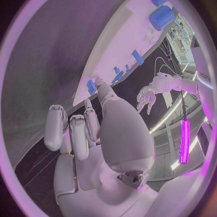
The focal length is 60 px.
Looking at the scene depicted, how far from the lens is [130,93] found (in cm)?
94.5

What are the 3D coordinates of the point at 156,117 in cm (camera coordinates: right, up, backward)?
(99.6, -13.7, -96.3)

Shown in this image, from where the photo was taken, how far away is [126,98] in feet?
3.192

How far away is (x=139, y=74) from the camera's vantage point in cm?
66.3

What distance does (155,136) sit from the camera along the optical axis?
6.979 ft

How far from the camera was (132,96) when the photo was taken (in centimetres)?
95.4

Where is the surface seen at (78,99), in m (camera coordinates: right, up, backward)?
(-0.088, 0.023, -0.178)

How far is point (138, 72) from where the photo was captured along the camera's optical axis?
663mm

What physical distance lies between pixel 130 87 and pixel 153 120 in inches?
27.97

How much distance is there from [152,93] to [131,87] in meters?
0.648

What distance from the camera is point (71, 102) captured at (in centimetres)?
16.4

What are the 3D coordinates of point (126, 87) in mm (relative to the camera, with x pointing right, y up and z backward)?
(327, 273, -923)

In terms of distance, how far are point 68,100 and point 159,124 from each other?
2.821 meters

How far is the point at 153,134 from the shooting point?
216.3 centimetres

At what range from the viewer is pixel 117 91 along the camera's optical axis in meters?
0.968

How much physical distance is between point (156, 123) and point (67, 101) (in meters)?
1.429
